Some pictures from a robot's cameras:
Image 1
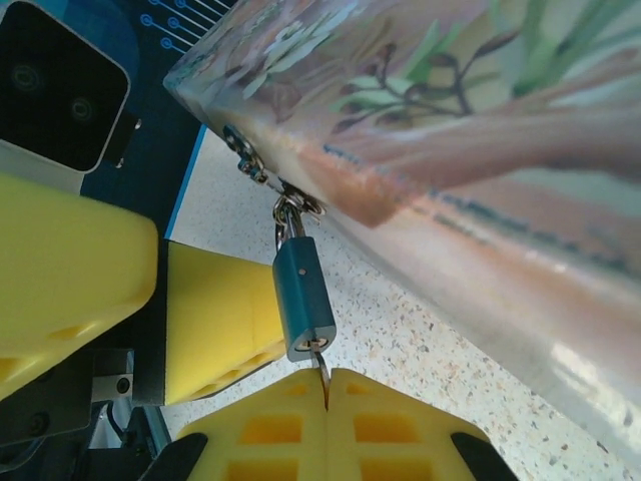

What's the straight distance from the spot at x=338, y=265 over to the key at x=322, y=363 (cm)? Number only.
18.4
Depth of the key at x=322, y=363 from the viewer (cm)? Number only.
9.3
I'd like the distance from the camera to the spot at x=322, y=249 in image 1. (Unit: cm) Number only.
29.6
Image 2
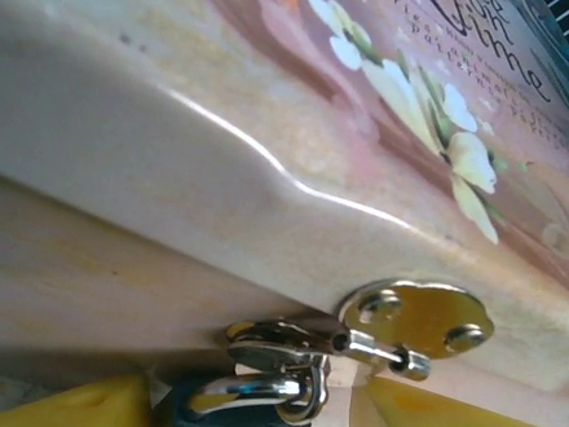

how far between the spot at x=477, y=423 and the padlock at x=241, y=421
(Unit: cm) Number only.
3.5
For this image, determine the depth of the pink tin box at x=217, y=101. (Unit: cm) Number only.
3.9
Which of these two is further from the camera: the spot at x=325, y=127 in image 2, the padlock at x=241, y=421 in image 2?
padlock at x=241, y=421 in image 2
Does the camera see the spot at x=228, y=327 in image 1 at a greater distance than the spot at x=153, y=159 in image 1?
No.
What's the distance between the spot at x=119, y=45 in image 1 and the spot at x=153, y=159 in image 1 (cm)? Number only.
18.7
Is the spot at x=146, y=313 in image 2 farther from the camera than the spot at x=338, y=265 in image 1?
No.
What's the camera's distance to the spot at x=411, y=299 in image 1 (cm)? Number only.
21.6
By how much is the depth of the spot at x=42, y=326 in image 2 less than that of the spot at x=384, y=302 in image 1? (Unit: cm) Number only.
16.0
